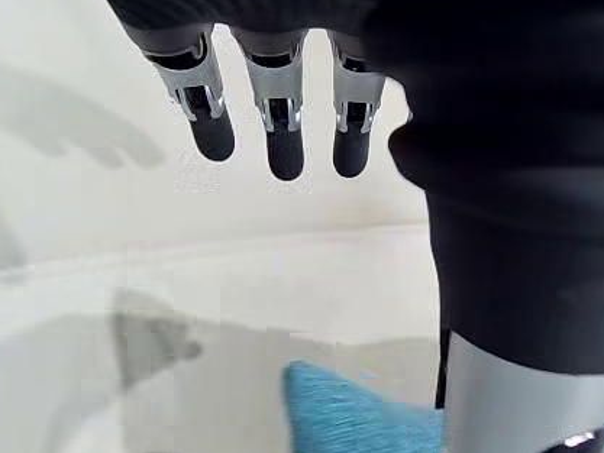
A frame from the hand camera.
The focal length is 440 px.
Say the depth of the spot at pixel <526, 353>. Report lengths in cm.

Looking through the camera, the spot at pixel <526, 353> is about 6.1 cm away.

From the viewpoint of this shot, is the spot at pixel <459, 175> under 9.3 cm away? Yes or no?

yes

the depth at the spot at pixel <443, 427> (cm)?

From the viewpoint of this photo, the spot at pixel <443, 427> is 7.8 cm away.

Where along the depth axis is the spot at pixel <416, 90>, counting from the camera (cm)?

The z-distance from the camera to the spot at pixel <416, 90> is 6.2 cm.

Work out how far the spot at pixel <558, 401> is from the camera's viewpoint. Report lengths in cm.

The spot at pixel <558, 401> lies at roughly 6.1 cm from the camera.

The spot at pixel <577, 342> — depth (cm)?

The camera is separated from the spot at pixel <577, 342> by 5.8 cm.

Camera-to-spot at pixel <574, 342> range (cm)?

The spot at pixel <574, 342> has a depth from the camera of 5.8 cm.

